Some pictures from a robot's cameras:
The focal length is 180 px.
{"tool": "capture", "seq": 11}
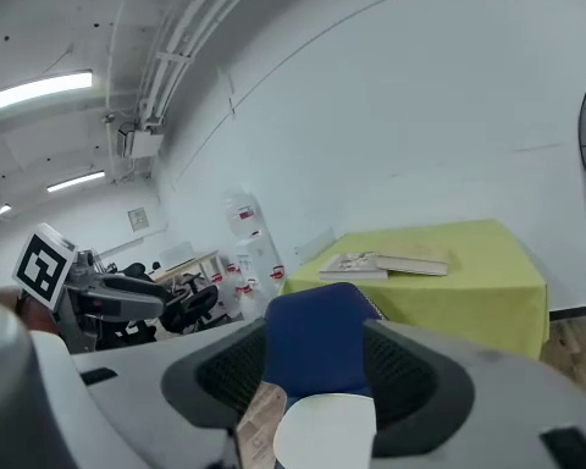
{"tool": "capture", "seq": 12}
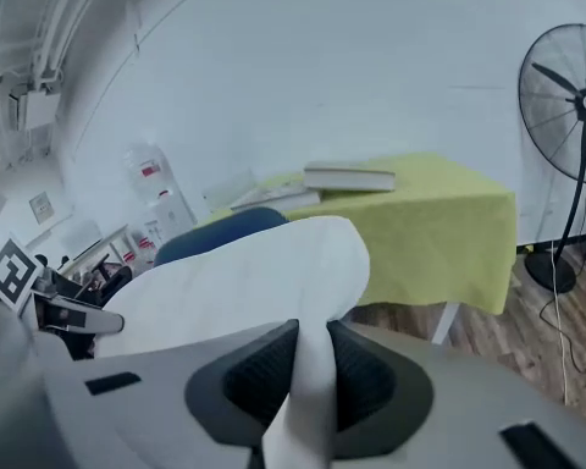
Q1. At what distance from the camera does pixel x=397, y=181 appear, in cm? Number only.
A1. 45.5

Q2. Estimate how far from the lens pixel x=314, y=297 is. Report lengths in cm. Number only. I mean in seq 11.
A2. 54.9

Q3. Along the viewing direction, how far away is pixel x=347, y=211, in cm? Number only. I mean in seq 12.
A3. 40.9

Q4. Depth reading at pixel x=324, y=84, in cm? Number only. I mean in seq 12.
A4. 78.5

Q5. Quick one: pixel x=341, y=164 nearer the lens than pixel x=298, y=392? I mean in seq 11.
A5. no

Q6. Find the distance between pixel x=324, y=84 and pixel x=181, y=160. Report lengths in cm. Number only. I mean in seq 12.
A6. 118.2

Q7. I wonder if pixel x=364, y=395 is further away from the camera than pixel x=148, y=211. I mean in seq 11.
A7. no

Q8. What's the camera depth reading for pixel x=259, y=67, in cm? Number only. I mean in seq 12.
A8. 82.2

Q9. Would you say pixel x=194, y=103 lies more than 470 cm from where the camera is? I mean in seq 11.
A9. no

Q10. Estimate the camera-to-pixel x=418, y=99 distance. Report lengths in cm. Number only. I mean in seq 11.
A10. 73.6

